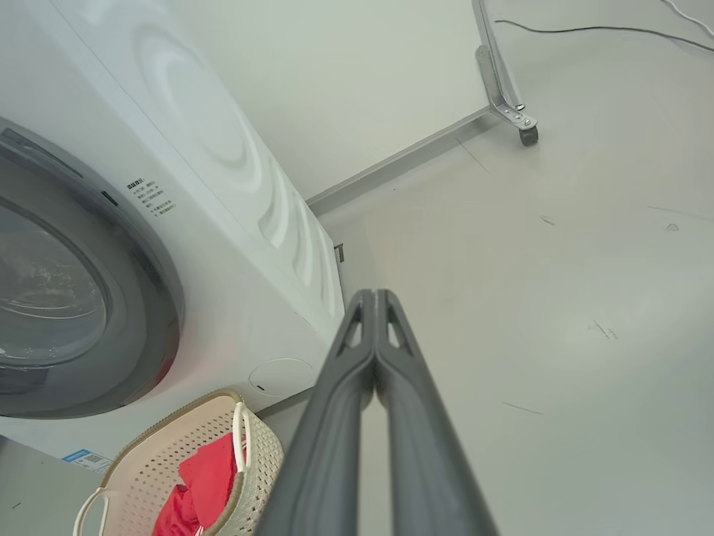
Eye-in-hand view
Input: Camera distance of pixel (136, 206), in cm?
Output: ~40.4 cm
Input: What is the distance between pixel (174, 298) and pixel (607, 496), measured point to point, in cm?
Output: ~52.7 cm
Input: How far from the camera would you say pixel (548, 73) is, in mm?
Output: ~1066 mm
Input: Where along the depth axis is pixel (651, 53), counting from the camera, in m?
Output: ~0.877 m
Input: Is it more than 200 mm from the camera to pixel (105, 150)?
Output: yes
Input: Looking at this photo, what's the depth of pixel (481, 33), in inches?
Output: ~33.7 in
